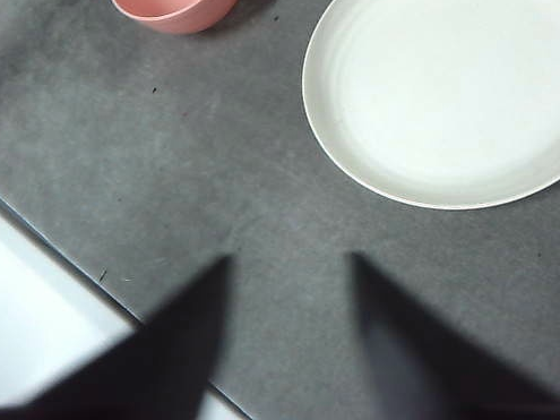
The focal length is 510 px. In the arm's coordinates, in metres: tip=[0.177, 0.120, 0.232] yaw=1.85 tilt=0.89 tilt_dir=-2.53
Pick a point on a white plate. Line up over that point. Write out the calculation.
White plate: at (468, 62)
Where the gripper would land: (423, 345)
Error right in the picture ~ 0.052 m
Error up in the picture ~ 0.179 m
Picture right, in the arm's axes = (cos(yaw), sin(yaw)) = (cos(1.85), sin(1.85)) = (-0.276, 0.961)
Picture up, in the arm's axes = (-sin(yaw), cos(yaw)) = (-0.961, -0.276)
Move = error right * picture right + error up * picture up = 0.052 * (-0.276, 0.961) + 0.179 * (-0.961, -0.276) = (-0.186, 0.001) m
Goal = tip + move = (0.177, 0.120) + (-0.186, 0.001) = (-0.009, 0.121) m
Distance to move = sqrt((-0.186)**2 + 0.001**2) = 0.186 m
Lined up to begin with (within 0.02 m)? 0.186 >= 0.02, so no
